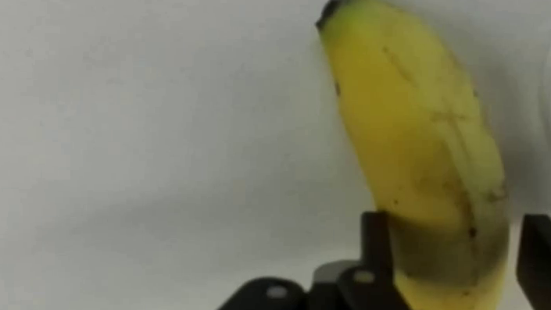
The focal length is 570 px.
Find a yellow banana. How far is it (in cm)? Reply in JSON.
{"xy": [420, 128], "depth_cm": 14.5}
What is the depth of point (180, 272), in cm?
22.0
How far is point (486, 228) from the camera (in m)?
0.158
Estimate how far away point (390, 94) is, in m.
0.145
